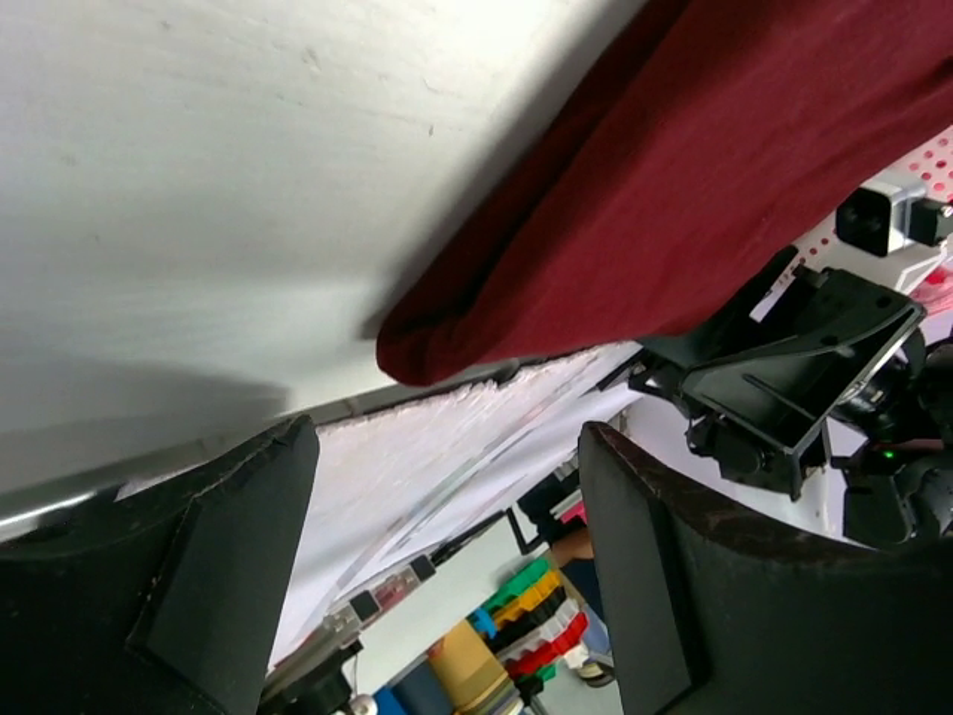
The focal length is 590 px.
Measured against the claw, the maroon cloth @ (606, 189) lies right.
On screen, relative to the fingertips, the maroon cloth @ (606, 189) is higher.
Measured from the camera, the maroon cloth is 12.5 centimetres away.
